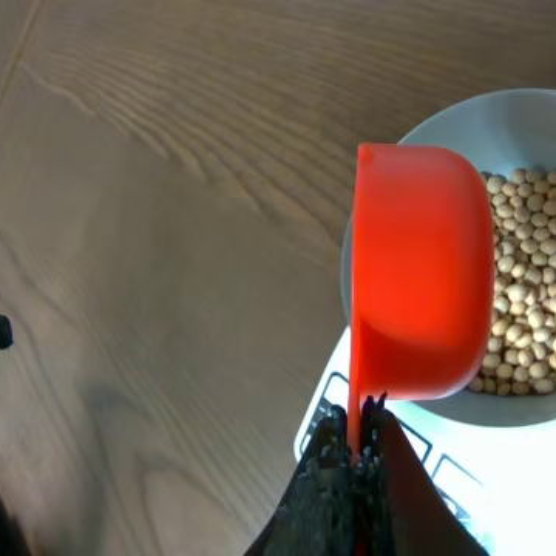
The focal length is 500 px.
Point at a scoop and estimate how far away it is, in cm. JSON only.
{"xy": [420, 257], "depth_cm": 9.8}
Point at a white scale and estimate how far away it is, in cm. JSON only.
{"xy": [549, 484], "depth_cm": 20.3}
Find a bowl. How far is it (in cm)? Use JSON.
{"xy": [513, 128], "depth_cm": 19.3}
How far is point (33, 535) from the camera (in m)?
0.454
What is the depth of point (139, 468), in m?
0.385
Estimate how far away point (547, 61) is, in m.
0.261
